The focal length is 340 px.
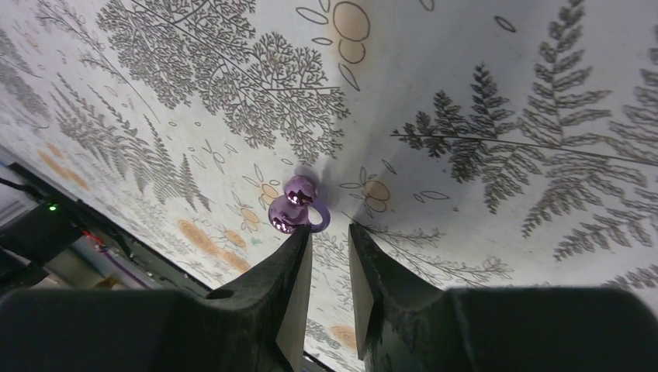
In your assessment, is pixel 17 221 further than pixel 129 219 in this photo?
Yes

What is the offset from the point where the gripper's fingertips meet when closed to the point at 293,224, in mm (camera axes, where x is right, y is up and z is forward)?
(-16, 3, 1)

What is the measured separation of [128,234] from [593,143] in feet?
1.432

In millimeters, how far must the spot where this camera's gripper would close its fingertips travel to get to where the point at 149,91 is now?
110

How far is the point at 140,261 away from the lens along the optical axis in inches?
17.55

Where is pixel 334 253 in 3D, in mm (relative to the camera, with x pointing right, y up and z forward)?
(1, -33, 175)

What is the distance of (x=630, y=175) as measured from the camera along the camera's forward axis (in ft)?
0.258

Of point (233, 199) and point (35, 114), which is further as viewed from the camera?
point (35, 114)

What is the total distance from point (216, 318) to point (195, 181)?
0.574ft

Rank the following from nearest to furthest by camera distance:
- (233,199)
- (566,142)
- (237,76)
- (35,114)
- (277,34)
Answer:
(566,142) < (277,34) < (237,76) < (233,199) < (35,114)

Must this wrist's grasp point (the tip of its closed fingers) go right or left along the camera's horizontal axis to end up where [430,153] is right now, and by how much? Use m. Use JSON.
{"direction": "right", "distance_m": 0.031}

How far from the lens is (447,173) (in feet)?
0.345

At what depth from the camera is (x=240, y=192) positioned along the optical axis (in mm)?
182

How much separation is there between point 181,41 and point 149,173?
0.438 feet

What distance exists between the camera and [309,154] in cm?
13.2

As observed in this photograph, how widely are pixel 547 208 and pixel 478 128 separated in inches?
1.26

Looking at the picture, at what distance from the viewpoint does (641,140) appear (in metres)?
0.073

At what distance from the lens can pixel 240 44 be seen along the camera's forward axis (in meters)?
0.112

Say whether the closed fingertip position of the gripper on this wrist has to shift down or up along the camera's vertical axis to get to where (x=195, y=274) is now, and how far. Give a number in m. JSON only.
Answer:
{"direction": "down", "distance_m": 0.072}

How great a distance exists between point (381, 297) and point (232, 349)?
0.107 ft

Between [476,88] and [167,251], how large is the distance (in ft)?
1.146

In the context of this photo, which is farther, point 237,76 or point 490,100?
point 237,76

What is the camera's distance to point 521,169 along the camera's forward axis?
0.092 meters

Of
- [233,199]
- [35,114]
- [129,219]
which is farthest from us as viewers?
[129,219]

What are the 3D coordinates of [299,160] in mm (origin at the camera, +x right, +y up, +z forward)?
(-14, 12, 138)

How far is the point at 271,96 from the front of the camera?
121mm

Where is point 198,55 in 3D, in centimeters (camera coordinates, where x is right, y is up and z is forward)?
(-5.1, 5.1, 12.6)
